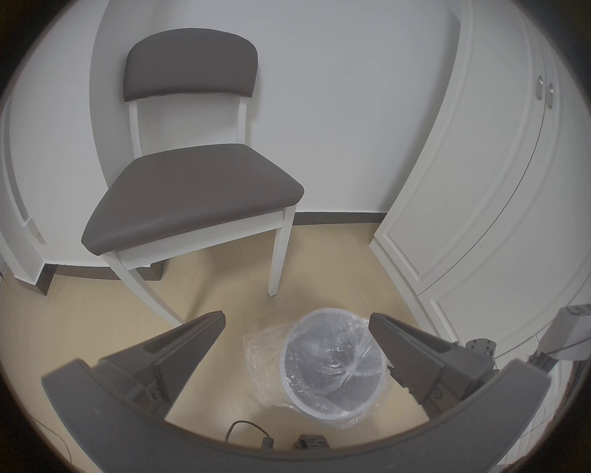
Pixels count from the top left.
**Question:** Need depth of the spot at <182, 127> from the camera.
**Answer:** 40.7 cm

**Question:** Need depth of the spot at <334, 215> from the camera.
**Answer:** 94.5 cm

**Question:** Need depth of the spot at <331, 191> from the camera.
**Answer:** 81.6 cm

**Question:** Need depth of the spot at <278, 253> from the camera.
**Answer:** 40.4 cm

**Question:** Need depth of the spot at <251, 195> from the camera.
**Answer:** 24.2 cm

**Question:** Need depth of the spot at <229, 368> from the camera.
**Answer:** 36.9 cm

